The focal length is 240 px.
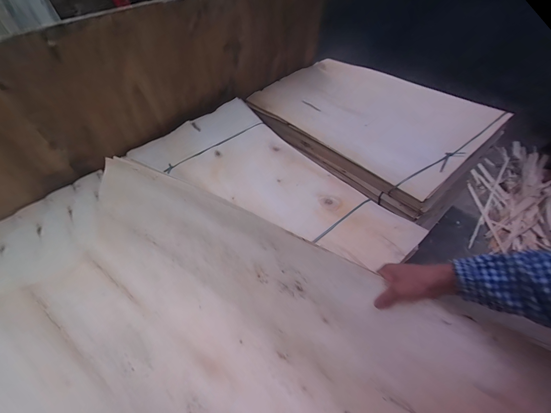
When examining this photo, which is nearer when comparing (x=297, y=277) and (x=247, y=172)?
(x=297, y=277)

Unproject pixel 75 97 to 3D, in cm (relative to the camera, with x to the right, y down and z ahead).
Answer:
(-83.3, -45.3, 101.8)

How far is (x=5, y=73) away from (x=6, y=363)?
930 millimetres

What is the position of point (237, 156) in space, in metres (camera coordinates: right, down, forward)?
(-0.197, -0.262, 1.274)

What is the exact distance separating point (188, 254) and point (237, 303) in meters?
0.221

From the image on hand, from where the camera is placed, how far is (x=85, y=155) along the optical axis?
1.184 m

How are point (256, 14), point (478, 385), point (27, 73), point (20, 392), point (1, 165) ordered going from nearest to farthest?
1. point (478, 385)
2. point (20, 392)
3. point (27, 73)
4. point (1, 165)
5. point (256, 14)

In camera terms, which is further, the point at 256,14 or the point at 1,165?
the point at 256,14

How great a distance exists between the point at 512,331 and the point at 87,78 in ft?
4.837

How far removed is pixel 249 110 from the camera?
56.39 inches

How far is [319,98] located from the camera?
1474mm

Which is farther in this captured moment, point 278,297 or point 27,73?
point 27,73

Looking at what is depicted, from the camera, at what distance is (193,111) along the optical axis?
1.387 meters

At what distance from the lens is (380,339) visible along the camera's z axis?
45.5 centimetres

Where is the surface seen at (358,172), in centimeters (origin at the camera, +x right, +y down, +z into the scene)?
(40.1, -16.5, 118.7)

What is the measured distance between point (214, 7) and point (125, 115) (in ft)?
2.136

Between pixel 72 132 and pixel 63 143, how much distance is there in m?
0.065

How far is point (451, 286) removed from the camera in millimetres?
389

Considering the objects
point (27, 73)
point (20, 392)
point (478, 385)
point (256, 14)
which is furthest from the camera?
point (256, 14)

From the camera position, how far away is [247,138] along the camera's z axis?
4.445 feet

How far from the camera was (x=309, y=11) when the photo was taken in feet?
4.554

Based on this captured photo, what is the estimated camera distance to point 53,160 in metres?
1.112

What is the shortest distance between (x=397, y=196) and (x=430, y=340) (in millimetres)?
768
